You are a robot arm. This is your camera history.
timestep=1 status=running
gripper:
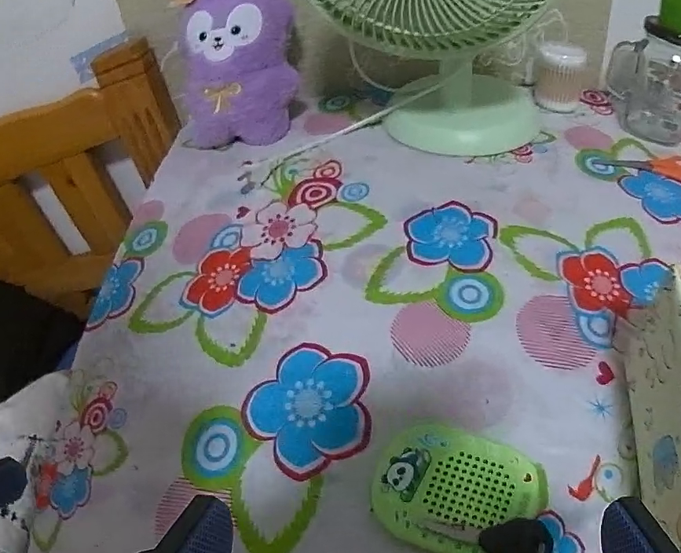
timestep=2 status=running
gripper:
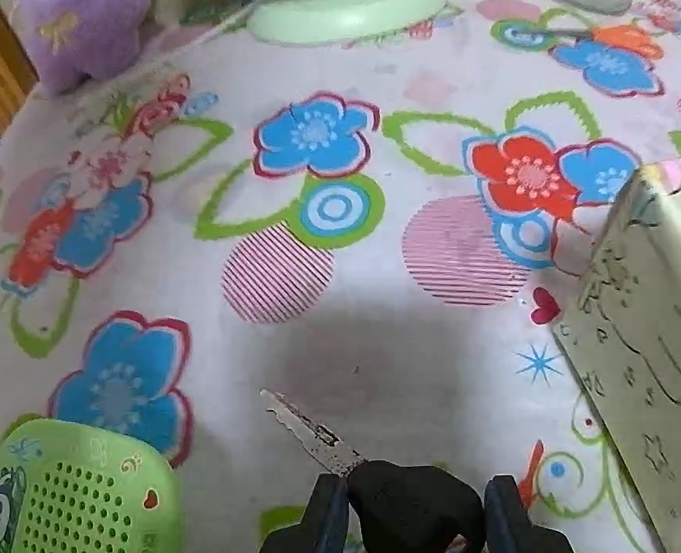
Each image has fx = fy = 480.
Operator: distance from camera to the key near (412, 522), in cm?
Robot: 10 cm
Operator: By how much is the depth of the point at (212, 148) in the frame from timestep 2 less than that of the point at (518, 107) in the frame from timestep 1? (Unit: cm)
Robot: 19 cm
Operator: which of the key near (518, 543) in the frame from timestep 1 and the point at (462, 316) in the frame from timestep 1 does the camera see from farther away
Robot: the point at (462, 316) in the frame from timestep 1
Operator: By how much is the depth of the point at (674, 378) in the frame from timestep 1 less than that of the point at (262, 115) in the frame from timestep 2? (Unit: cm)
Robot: 12 cm
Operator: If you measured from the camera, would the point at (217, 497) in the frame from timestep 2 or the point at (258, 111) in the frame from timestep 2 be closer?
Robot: the point at (217, 497) in the frame from timestep 2
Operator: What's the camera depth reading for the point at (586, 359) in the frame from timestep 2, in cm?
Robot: 16 cm
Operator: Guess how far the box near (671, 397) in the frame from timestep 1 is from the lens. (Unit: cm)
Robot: 19 cm
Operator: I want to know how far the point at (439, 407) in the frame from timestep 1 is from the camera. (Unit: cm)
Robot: 29 cm
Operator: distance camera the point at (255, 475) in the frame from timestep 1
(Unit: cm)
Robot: 28 cm
